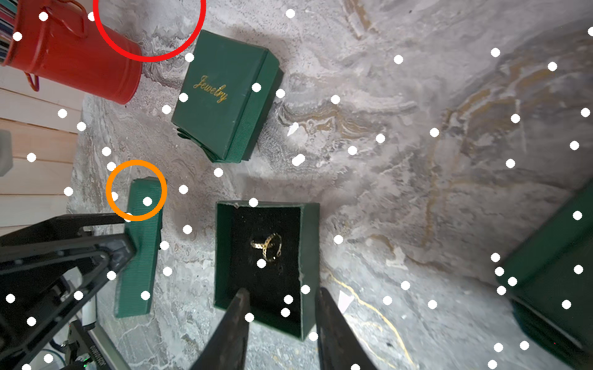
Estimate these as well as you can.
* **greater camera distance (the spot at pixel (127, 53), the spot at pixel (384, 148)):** the spot at pixel (127, 53)
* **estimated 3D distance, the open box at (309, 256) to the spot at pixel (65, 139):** 59 cm
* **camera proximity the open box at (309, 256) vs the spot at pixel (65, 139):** the open box at (309, 256)
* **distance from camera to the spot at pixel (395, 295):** 14 cm
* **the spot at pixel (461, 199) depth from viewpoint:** 12 cm
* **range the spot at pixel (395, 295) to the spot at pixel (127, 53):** 41 cm
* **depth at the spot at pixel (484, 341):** 11 cm
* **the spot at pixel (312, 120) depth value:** 17 cm
